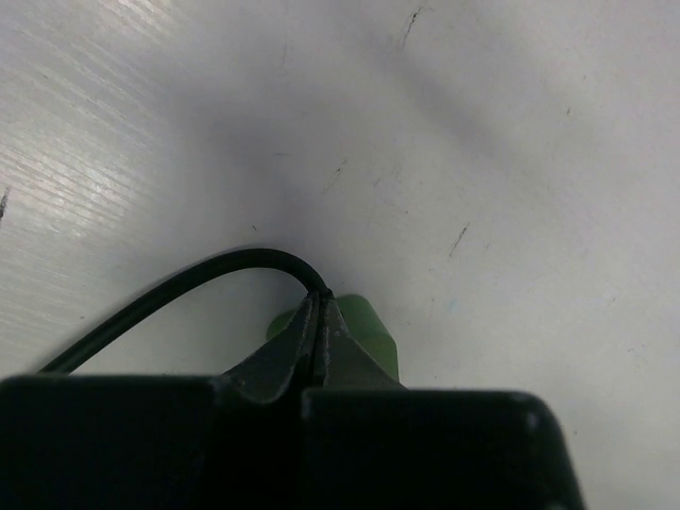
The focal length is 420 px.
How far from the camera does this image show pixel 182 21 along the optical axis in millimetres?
119

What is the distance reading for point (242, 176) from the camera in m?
0.14

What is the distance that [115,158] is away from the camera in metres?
0.13

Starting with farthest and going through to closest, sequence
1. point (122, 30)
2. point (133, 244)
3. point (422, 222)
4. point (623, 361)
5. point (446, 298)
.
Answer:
point (623, 361), point (446, 298), point (422, 222), point (133, 244), point (122, 30)

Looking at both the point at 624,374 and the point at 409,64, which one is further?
the point at 624,374

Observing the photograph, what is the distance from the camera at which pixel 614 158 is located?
0.19 m

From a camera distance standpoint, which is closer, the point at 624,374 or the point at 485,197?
the point at 485,197

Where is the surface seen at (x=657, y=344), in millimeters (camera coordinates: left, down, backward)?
(-203, 56, -262)

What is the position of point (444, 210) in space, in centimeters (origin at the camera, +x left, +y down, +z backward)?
(-4.4, -1.9, -17.3)

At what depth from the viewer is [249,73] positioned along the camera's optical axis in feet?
0.43

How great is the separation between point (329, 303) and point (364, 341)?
24 mm

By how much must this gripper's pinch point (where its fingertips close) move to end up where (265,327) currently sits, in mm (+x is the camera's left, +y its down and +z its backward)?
(24, 11, -19)

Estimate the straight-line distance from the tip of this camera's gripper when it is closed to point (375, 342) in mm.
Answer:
25

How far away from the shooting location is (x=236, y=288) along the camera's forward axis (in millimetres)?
157

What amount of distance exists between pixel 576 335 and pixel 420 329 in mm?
104

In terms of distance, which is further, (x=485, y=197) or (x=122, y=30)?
(x=485, y=197)

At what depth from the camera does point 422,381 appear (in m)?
0.21

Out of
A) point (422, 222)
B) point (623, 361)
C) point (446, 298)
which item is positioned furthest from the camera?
point (623, 361)

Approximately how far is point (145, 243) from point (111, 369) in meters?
0.05

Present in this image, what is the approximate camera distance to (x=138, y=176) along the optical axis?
0.432ft

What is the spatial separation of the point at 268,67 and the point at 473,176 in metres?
0.09

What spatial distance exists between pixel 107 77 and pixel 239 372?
9.6cm

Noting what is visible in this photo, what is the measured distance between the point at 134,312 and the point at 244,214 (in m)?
0.05

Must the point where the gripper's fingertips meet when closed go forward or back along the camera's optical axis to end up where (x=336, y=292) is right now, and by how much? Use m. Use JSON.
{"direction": "forward", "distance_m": 0.023}

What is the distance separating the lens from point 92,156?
12.6cm

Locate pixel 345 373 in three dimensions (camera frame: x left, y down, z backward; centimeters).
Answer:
(-0.1, 2.3, -8.2)

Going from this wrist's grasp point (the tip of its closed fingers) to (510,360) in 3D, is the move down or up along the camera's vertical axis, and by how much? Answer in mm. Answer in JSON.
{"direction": "down", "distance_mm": 38}
